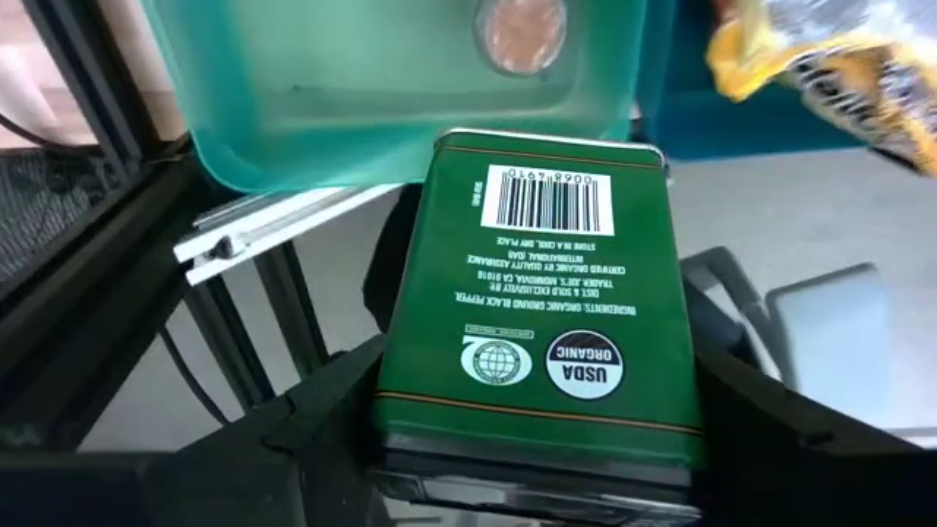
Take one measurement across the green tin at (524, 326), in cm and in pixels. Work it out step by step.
Physical size ≈ 5.4 cm
Edge pixels: (393, 315), (691, 341)
Size in the image = √((691 - 393)² + (341 - 315)²) = 299 px
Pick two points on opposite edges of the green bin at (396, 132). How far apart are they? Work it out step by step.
Physical size ≈ 18.9 cm
Edge pixels: (176, 96), (634, 96)
Size in the image = 634 - 176 = 458 px
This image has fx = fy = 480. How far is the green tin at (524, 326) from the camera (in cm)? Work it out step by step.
Depth = focal length × physical size / size in the image = 480 × 5.4 / 299 = 8.7 cm
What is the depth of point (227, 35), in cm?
22.8
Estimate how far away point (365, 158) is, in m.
0.23
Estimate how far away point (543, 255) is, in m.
0.10
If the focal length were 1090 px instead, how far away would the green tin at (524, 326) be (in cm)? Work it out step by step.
Depth = focal length × physical size / size in the image = 1090 × 5.4 / 299 = 19.7 cm
